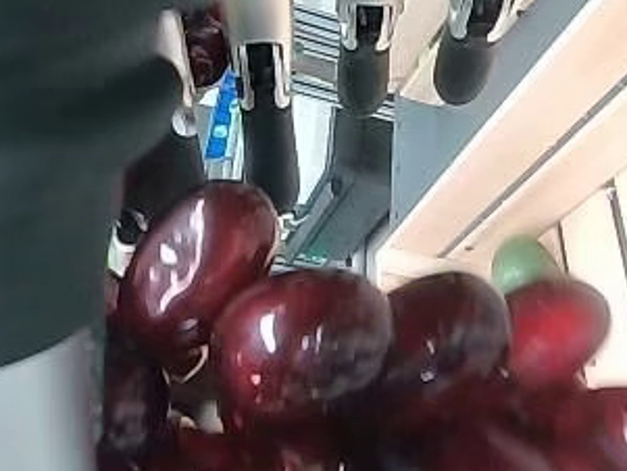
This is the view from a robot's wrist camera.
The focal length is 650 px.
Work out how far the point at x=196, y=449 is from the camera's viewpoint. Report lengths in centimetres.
12.9 centimetres.
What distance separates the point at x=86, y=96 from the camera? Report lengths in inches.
2.3 inches.
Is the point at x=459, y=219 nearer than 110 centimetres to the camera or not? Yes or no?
Yes.
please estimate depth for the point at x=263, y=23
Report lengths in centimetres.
16.7 centimetres.
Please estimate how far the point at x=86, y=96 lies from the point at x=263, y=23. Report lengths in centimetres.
11.8 centimetres.
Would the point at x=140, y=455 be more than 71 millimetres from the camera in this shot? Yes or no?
Yes.
